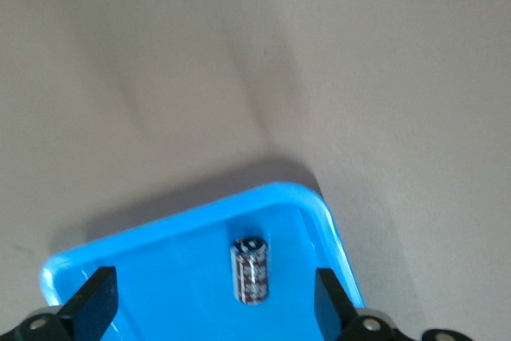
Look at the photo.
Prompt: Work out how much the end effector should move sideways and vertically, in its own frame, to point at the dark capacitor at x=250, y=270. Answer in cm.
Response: right 2.1; down 3.3

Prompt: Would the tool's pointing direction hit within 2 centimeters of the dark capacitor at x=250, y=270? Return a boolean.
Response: False

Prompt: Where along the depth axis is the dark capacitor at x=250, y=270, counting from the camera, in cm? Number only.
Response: 26.2

